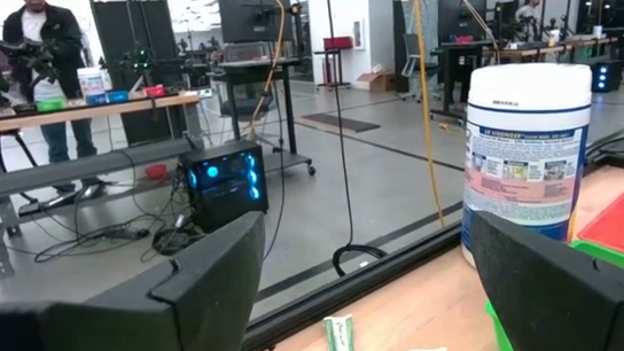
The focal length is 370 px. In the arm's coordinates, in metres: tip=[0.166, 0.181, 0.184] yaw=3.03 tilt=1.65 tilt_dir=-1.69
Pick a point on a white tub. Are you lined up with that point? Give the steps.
White tub: at (530, 161)
Spot straight below the gripper: below the image
Gap right in the image: about 0.159 m
Gap up in the image: about 0.213 m
Image right, in the arm's axes = (cos(yaw), sin(yaw)) = (cos(3.03), sin(3.03)) = (-0.994, 0.111)
Image up, in the arm's axes = (-sin(yaw), cos(yaw)) = (-0.111, -0.994)
Move = gap right * image right + gap up * image up = 0.159 * (-0.994, 0.111) + 0.213 * (-0.111, -0.994) = (-0.182, -0.194) m
New position = tip + move = (0.166, 0.181) + (-0.182, -0.194) = (-0.016, -0.013) m
Length of the move = sqrt((-0.182)^2 + (-0.194)^2) = 0.266 m
Lined up (within 0.02 m)? 0.266 >= 0.02, so no
